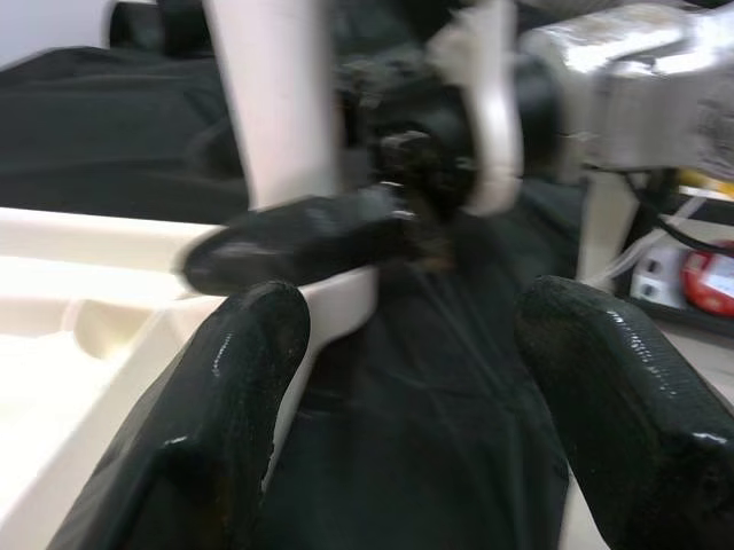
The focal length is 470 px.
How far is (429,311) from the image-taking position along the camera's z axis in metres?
0.224

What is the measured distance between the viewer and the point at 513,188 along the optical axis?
0.156m

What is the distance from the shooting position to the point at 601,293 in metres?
0.078

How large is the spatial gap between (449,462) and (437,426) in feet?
0.047

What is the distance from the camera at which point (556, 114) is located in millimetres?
163

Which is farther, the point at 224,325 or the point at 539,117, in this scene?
the point at 539,117

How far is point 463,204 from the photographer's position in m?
0.166

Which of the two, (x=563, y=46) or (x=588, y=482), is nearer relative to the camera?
(x=588, y=482)

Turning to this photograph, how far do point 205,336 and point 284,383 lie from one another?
0.025m

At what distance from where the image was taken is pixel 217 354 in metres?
0.065

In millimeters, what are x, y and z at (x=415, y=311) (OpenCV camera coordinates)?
(21, 18, 224)

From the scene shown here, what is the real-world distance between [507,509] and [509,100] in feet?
0.450

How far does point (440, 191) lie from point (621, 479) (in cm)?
11.5

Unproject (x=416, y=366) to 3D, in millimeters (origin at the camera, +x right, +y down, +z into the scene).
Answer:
(20, 39, 201)

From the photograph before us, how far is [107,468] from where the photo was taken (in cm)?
5.8

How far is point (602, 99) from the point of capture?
0.523ft

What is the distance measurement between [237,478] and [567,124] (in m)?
0.158

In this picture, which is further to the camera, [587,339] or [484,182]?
[484,182]

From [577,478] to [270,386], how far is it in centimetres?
5.4

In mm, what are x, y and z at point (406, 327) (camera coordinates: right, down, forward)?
(16, 24, 217)

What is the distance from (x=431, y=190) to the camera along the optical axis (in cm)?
16.3
